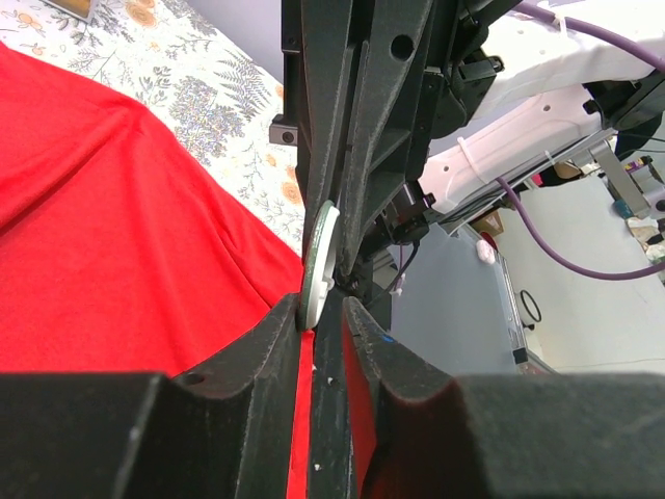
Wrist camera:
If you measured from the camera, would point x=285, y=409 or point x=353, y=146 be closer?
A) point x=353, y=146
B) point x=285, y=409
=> B)
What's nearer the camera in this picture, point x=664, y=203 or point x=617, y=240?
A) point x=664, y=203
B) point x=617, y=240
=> A)
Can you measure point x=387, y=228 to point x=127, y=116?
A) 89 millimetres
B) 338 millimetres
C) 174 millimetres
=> B)
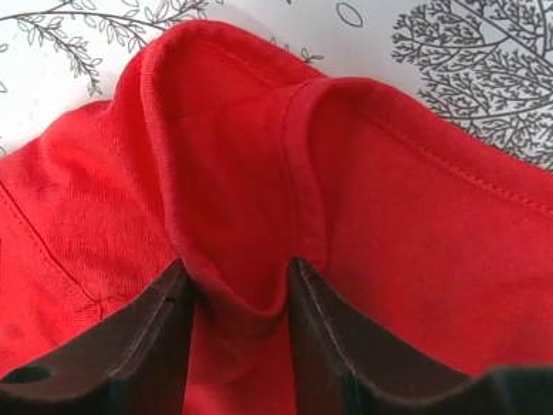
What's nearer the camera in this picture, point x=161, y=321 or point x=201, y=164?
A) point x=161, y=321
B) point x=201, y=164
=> A)
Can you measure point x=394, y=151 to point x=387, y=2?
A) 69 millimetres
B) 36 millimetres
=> B)
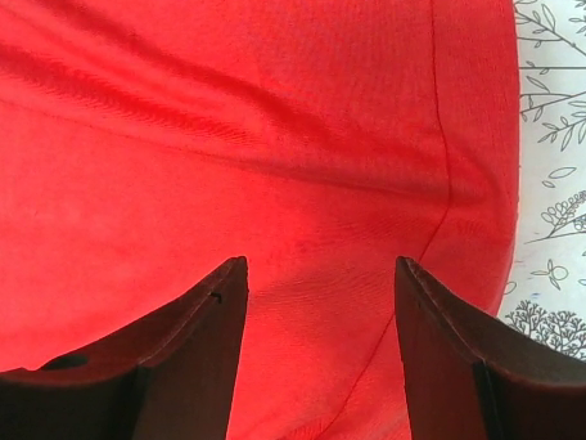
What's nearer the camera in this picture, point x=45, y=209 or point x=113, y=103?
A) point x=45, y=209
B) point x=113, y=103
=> B)
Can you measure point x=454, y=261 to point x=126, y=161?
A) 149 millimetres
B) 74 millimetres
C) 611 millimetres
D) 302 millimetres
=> A)
